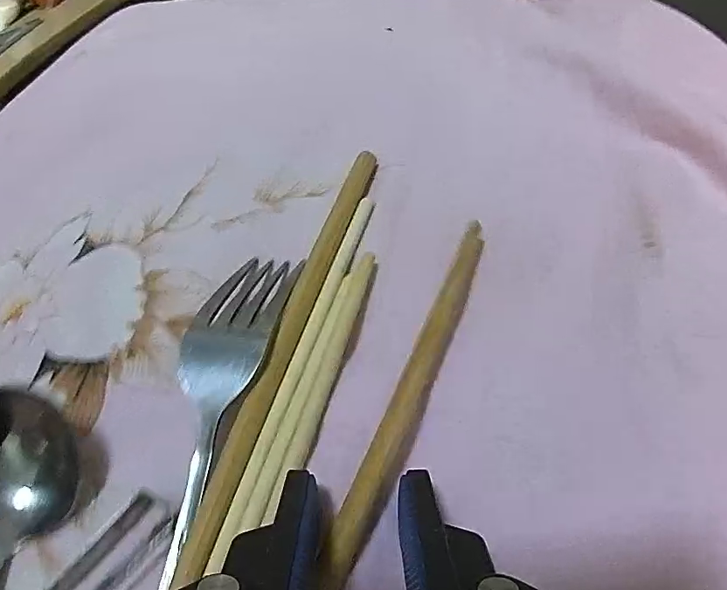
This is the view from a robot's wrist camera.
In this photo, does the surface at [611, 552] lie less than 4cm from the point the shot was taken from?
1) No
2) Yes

1)

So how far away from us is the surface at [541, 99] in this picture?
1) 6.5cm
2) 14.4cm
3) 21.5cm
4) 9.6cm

3)

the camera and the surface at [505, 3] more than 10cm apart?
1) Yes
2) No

1)

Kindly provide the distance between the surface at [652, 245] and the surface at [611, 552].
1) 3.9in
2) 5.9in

1)

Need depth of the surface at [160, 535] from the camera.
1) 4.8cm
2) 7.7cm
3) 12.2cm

3)

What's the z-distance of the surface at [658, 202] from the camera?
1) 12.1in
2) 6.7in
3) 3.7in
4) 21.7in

2)

